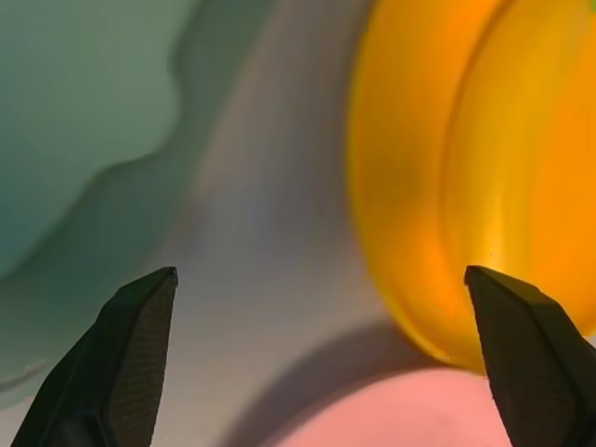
**Question:** So how far is point 123,145 from point 360,244? In cm, please. A rough figure will do. Spell it out.
**Answer:** Nine centimetres

**Question:** Compared with point 94,83, is point 414,140 closer to the camera? (yes/no)
**Answer:** No

**Question:** What's the distance to point 474,111 from the camera position? In cm, please. A rough figure will do. Spell it out.
**Answer:** Twenty centimetres

**Question:** Is point 123,145 located more distant from the camera compared to point 530,17? (yes/no)
**Answer:** No

**Question:** Next, the distance between point 414,140 and point 282,57. In cm, please. A rough figure will do. Spell it out.
**Answer:** Six centimetres

